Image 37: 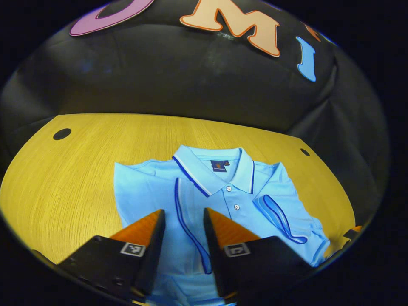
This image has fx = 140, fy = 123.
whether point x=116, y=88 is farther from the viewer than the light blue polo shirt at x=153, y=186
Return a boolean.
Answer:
true
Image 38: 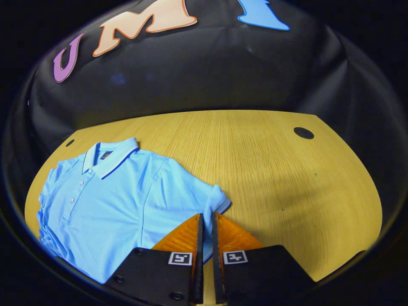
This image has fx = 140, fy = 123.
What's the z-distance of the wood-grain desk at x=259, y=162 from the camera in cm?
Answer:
about 22.4 centimetres
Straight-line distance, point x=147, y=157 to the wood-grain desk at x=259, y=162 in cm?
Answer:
about 21.3 centimetres
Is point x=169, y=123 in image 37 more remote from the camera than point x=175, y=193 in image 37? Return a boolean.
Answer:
true
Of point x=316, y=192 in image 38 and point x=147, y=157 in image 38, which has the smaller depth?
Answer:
point x=316, y=192 in image 38
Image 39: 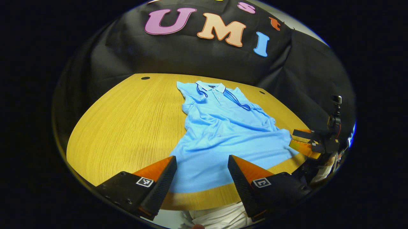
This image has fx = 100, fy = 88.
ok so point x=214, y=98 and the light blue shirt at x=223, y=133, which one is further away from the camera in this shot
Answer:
point x=214, y=98
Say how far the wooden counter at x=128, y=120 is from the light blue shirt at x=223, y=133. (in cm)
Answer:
about 24.5 centimetres
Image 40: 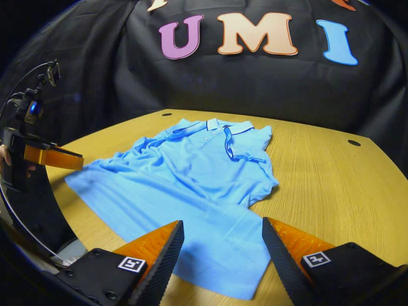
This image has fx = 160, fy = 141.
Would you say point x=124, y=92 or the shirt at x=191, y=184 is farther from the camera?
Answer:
point x=124, y=92
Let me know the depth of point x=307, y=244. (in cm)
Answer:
about 7.7 centimetres
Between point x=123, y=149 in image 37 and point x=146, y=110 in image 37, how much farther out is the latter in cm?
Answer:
about 12.6 centimetres
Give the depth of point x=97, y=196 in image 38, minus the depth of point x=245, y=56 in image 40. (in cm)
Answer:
-40.9 centimetres
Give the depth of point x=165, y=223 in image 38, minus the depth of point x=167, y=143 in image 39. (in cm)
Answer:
-5.2 centimetres
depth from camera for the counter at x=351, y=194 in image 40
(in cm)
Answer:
about 19.1 centimetres
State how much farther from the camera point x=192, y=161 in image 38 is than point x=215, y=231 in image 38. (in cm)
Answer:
about 14.0 centimetres
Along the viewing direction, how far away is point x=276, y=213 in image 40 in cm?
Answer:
about 19.7 centimetres
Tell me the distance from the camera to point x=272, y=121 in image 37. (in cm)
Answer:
about 48.7 centimetres
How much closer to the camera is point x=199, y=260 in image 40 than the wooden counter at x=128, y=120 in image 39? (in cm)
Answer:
7.4 centimetres
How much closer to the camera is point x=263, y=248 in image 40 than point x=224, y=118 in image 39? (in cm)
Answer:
12.9 centimetres
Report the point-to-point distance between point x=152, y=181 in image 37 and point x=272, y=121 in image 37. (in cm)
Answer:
about 50.5 centimetres
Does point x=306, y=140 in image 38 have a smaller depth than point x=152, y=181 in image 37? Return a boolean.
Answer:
false
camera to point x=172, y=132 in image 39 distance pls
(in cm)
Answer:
about 22.2 centimetres
